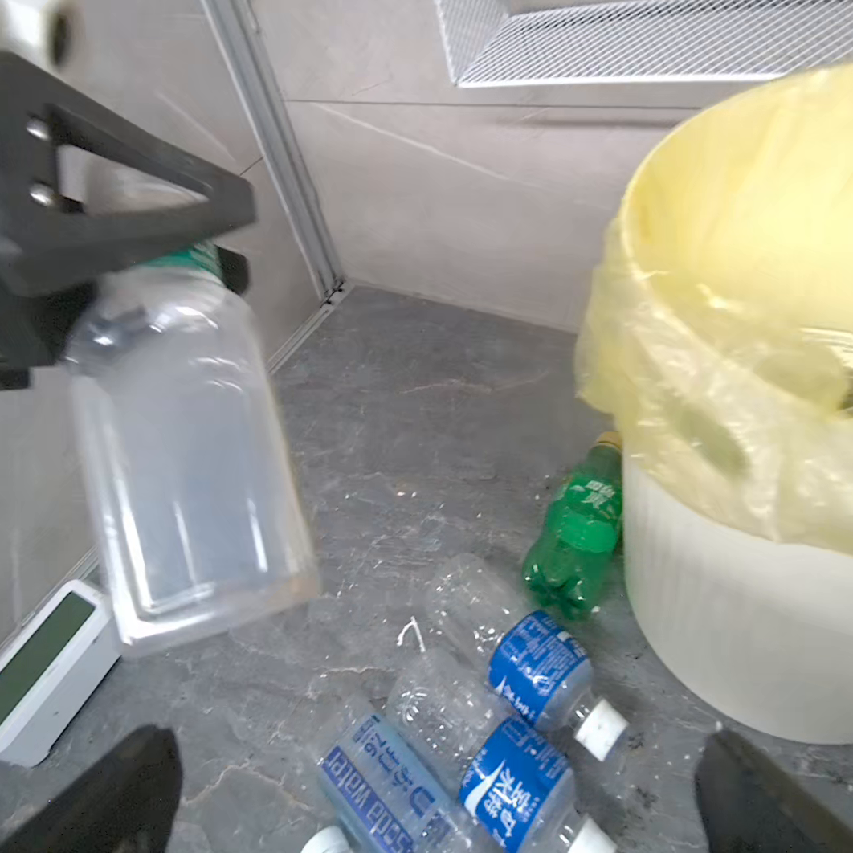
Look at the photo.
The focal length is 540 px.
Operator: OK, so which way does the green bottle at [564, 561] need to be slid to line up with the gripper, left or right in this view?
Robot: left
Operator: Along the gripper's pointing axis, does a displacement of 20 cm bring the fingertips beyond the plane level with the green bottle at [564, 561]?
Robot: Nope.
